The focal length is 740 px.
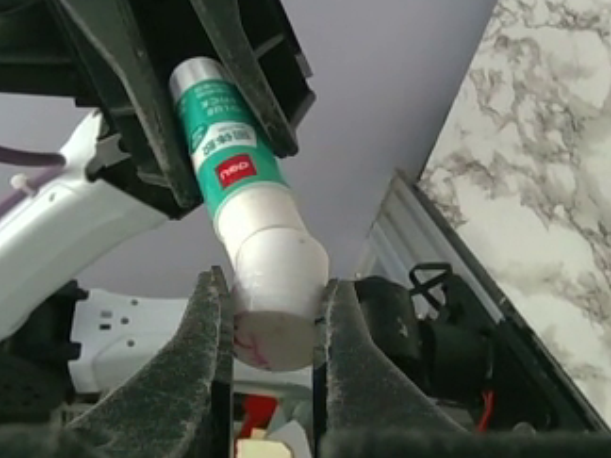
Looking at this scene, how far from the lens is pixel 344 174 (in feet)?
2.797

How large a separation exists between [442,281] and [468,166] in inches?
4.56

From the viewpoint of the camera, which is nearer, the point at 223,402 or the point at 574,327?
the point at 223,402

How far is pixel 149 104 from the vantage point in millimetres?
190

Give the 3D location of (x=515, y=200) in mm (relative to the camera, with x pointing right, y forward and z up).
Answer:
(183, 638, 25)

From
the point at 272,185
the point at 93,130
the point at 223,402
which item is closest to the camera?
the point at 223,402

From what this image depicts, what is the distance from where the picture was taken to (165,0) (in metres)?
0.214

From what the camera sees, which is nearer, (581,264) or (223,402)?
(223,402)

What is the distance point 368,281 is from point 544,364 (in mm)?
148

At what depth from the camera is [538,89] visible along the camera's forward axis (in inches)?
25.08

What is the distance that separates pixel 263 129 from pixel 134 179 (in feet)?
0.708

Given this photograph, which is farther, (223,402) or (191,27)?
(191,27)

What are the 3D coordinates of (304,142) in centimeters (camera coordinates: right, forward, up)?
(-0.1, 82.0, 9.7)

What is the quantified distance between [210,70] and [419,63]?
24.83 inches

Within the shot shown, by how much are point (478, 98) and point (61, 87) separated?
1.591 ft

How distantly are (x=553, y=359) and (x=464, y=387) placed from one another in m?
0.080

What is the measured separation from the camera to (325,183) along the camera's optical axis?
85.4 centimetres

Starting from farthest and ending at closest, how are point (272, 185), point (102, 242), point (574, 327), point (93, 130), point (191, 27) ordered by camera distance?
point (574, 327)
point (102, 242)
point (93, 130)
point (191, 27)
point (272, 185)

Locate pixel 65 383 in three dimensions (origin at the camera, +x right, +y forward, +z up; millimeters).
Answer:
(-168, 526, -108)

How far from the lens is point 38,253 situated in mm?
435

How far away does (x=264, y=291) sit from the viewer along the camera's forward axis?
13.5 cm

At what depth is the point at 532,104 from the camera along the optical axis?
63.9 cm

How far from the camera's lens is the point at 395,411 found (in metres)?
0.081
